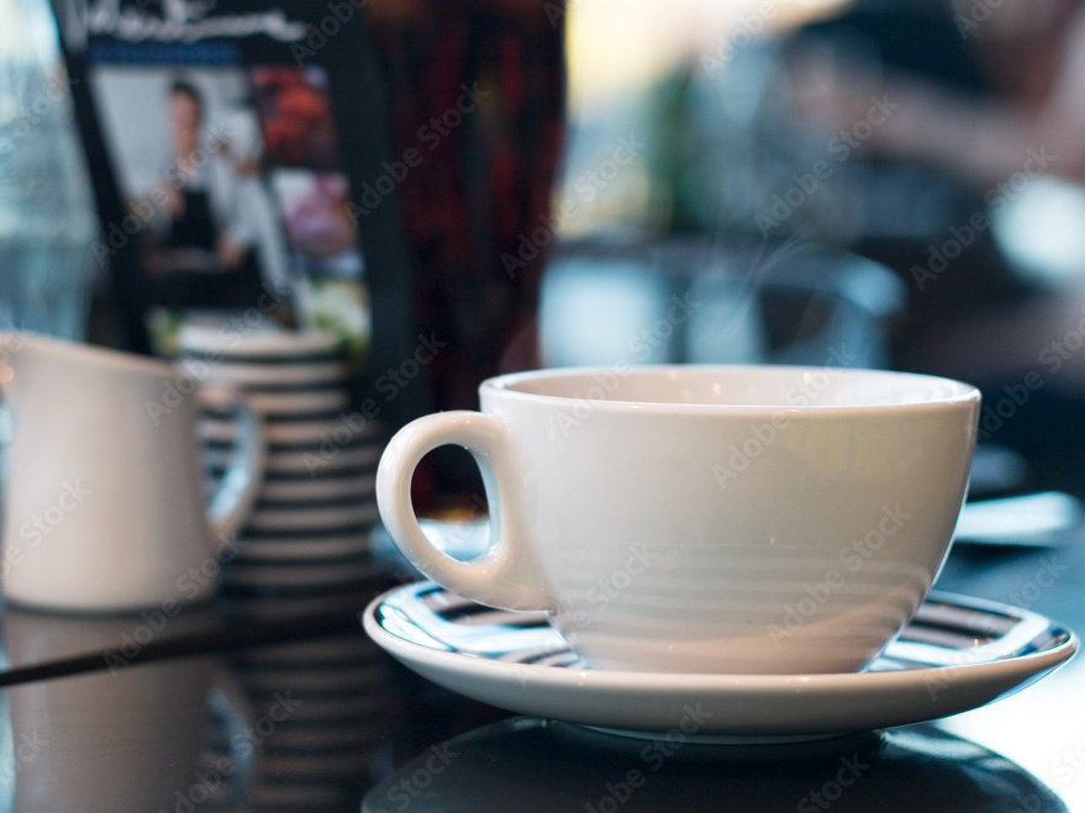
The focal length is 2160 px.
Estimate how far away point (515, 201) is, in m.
0.675
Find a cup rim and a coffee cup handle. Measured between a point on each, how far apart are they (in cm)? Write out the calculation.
Cup rim: at (946, 400), depth ≈ 45.6 cm
Coffee cup handle: at (503, 495), depth ≈ 47.4 cm
Offset in the image plane ≈ 9.6 cm
Depth offset = 47.4 - 45.6 = 1.8 cm
Total distance = √(offset in the image plane² + depth offset²) = √(9.6² + 1.8²) = 9.8 cm
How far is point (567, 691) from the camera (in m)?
0.426
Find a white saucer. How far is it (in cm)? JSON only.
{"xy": [719, 705], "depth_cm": 42.2}
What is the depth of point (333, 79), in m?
0.631
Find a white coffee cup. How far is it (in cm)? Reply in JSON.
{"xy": [702, 508], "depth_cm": 44.4}
